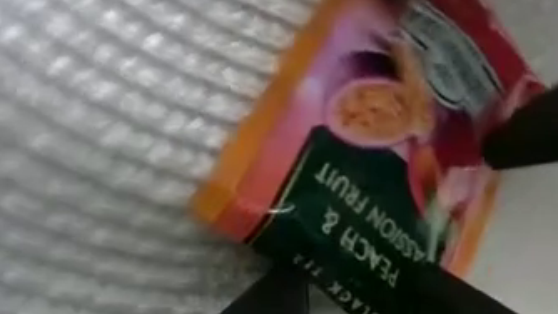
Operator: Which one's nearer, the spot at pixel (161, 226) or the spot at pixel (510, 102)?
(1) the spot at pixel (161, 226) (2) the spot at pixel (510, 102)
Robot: (1) the spot at pixel (161, 226)
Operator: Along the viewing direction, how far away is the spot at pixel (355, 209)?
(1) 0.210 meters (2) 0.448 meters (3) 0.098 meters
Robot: (3) 0.098 meters
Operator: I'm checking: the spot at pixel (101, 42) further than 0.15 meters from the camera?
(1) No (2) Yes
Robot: (1) No
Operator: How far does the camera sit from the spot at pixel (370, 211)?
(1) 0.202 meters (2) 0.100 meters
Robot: (2) 0.100 meters
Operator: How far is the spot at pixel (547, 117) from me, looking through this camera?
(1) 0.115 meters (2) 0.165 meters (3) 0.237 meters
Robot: (1) 0.115 meters
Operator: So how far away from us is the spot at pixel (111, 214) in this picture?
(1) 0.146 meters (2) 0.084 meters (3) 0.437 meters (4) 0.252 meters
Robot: (2) 0.084 meters
